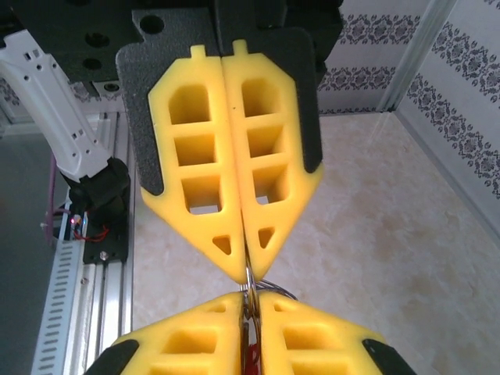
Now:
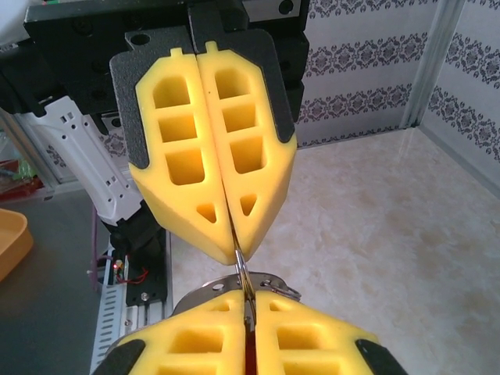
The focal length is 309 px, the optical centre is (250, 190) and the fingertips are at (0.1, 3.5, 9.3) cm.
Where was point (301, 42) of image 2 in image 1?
[333, 23]
